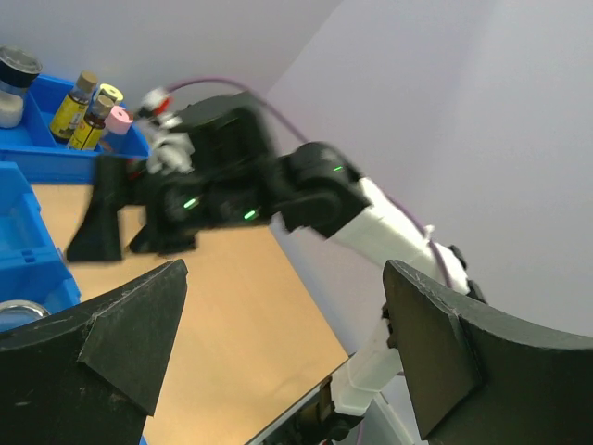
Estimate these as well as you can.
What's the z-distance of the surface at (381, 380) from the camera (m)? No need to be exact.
0.52 metres
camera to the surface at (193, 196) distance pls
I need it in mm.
334 millimetres
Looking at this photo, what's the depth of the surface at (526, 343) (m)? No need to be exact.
0.06 metres
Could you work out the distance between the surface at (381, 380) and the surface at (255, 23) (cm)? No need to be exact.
78 centimetres
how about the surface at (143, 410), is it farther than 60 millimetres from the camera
yes
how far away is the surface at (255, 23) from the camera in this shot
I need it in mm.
816 millimetres
